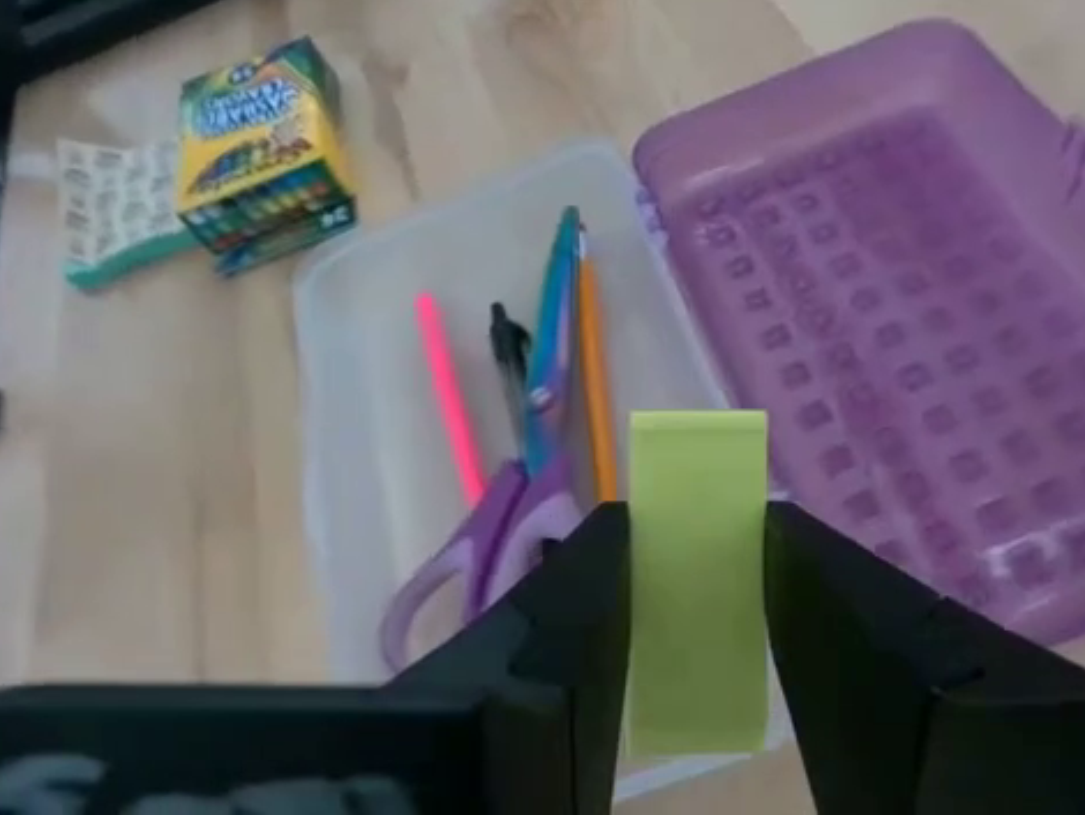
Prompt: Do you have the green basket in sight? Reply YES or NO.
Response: NO

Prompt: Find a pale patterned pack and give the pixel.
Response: (121,204)

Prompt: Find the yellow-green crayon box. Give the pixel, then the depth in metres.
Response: (257,153), 0.34 meters

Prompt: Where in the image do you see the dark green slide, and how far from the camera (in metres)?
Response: can't see any dark green slide

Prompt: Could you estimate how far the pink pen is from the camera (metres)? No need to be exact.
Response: 0.28

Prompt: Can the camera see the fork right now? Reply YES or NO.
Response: NO

